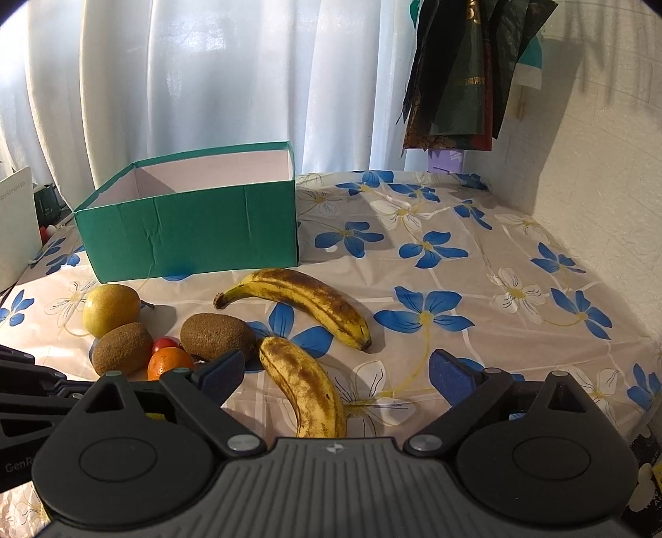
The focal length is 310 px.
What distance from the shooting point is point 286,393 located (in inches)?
8.61

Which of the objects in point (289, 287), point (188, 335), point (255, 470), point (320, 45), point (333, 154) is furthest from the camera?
point (333, 154)

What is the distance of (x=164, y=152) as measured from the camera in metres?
0.537

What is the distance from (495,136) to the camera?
0.400 metres

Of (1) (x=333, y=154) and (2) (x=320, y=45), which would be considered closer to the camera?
(2) (x=320, y=45)

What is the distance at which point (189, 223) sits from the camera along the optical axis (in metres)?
0.313

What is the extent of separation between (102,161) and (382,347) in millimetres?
643

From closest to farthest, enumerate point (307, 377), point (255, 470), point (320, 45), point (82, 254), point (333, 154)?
point (255, 470) → point (307, 377) → point (82, 254) → point (320, 45) → point (333, 154)

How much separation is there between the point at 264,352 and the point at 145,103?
1.893 ft

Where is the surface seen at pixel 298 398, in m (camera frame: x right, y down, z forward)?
(-0.026, 0.084, 0.204)

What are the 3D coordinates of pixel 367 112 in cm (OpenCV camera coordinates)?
(7.0, -35.9, 59.2)

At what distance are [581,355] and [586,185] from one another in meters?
0.307

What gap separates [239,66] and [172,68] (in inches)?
5.36

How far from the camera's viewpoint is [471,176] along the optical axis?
64.8cm

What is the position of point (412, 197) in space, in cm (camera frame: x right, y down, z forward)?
(14.8, -15.8, 56.6)

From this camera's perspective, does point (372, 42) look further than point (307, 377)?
Yes

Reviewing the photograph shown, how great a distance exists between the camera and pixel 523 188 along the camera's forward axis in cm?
53.1

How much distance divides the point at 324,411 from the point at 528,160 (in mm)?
594

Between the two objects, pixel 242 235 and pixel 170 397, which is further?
pixel 242 235

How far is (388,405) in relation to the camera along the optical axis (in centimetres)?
23.0

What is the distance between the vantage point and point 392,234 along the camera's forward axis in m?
0.451

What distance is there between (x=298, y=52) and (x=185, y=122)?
27.1 centimetres

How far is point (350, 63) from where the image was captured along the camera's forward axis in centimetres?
51.7
